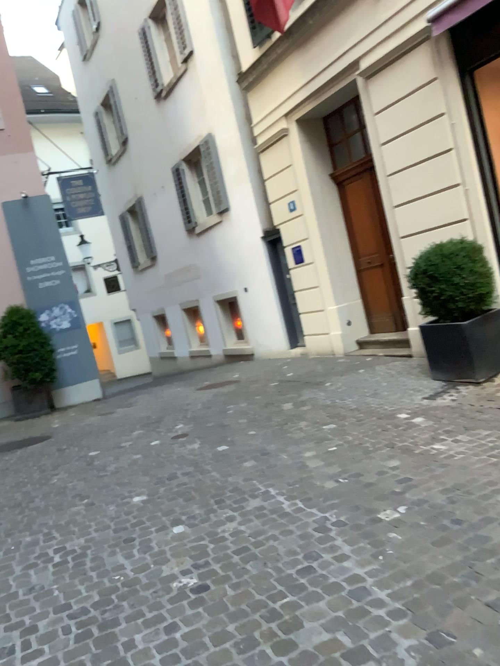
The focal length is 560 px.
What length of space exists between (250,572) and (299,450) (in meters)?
1.84

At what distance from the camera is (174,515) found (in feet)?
11.3

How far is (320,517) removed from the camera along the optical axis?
306 centimetres

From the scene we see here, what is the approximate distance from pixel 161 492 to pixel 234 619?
5.72 feet

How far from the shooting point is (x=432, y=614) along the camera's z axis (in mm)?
2090

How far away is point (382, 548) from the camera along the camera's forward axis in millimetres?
2617

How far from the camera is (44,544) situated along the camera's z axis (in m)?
3.35

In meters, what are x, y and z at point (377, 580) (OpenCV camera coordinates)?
(0.55, 1.08, 2.36)

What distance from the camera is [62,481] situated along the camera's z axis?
15.3 feet

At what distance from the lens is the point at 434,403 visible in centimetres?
497

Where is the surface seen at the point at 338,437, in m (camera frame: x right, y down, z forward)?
(0.73, 0.91, 4.54)

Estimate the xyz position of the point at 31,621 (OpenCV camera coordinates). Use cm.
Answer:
(-97, 132, 249)

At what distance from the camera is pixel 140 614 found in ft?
7.94

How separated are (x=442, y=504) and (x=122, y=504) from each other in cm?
207

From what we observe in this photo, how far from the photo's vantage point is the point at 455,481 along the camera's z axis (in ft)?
10.7
